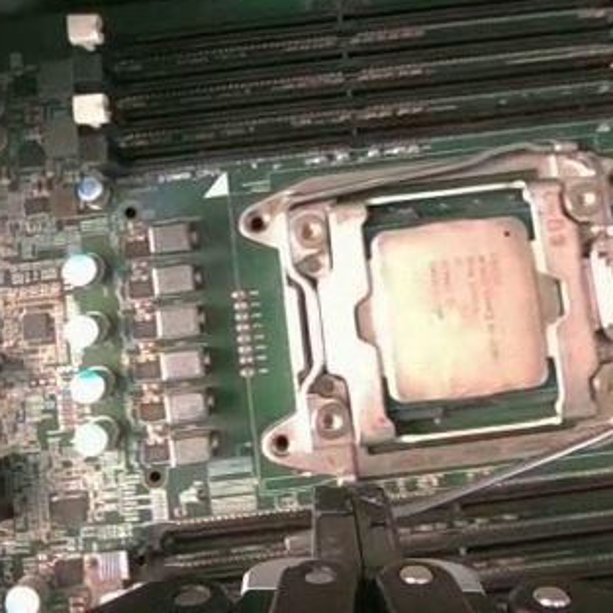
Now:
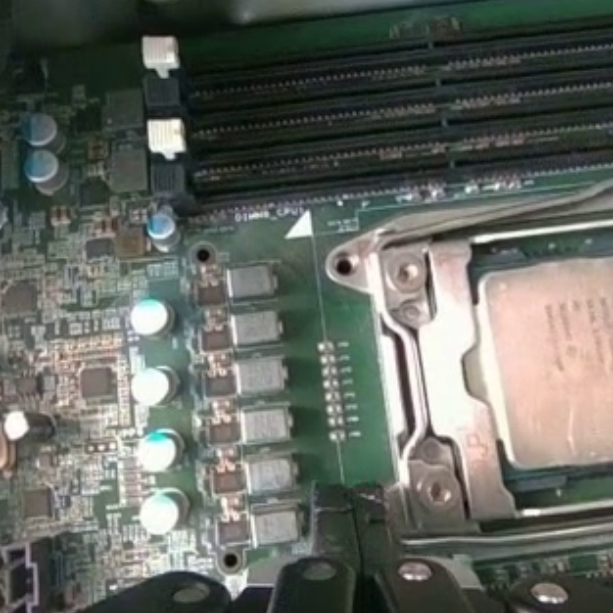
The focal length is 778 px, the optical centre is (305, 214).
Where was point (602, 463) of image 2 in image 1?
[471, 397]
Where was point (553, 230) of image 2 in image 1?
[442, 192]
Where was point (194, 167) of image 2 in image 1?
[120, 134]
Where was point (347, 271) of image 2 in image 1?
[259, 227]
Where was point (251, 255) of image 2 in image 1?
[173, 213]
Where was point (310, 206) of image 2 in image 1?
[226, 168]
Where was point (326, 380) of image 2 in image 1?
[238, 324]
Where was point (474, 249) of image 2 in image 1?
[371, 210]
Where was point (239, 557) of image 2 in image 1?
[163, 474]
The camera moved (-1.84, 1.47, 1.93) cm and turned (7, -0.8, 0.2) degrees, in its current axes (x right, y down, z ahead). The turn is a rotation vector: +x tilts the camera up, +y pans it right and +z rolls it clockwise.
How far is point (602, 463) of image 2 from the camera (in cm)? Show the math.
In image 1: (471, 397)
Lens distortion: small
With the camera's turn undone = (471, 397) rotated by (-7, 0.8, -0.2) degrees = (490, 501)
Parallax in x = 490 - 602 = -112 px
Pixels from centre = 490 - 305 = 185 px
Depth = (focal length · move right - pixels from centre · move ahead) / parallax = (778 · (-1.84) - 185 · 1.93) / (-112) = (-1431.52 - 357.05) / (-112) = -1788.57 / (-112) = 16.0 cm
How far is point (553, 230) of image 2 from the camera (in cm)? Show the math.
In image 1: (442, 192)
Lens distortion: small
With the camera's turn undone = (442, 192) rotated by (-7, 0.8, -0.2) degrees = (454, 287)
Parallax in x = 454 - 553 = -99 px
Pixels from centre = 454 - 305 = 149 px
Depth = (focal length · move right - pixels from centre · move ahead) / parallax = (778 · (-1.84) - 149 · 1.93) / (-99) = (-1431.52 - 287.57) / (-99) = -1719.09 / (-99) = 17.4 cm
